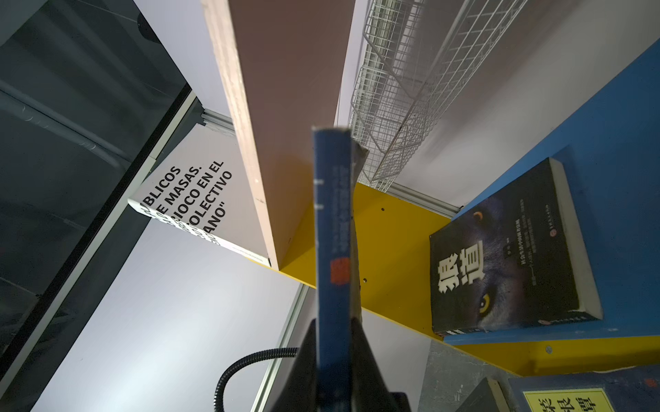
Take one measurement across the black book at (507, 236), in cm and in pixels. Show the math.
Actual span ≈ 14.6 cm
Edge pixels: (502, 188), (518, 327)
Span in the image = sqrt((518 - 502)^2 + (327 - 188)^2) = 140 px
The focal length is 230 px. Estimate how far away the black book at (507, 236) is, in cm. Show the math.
Distance from the camera = focal length * actual span / span in the image = 230 * 14.6 / 140 = 24.0 cm
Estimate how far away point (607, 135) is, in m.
0.198
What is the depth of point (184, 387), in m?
0.619
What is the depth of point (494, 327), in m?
0.234
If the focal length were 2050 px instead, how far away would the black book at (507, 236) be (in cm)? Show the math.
Distance from the camera = focal length * actual span / span in the image = 2050 * 14.6 / 140 = 213.8 cm
